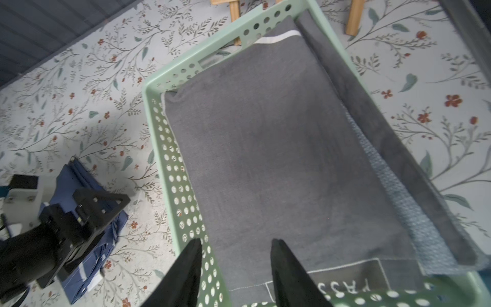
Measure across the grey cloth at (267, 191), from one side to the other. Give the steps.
Real size ≈ 18.9 cm
Edge pixels: (202, 215), (366, 156)
Apparent size = sqrt((366 - 202)^2 + (215 - 156)^2) = 174 px
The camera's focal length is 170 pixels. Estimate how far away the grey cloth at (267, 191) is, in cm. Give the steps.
Distance = focal length * real size / apparent size = 170 * 18.9 / 174 = 18.5 cm
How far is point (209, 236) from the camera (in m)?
0.22
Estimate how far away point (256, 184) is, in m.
0.20
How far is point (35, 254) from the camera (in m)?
0.20
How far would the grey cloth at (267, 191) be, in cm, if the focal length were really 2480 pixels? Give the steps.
Distance = focal length * real size / apparent size = 2480 * 18.9 / 174 = 269.4 cm
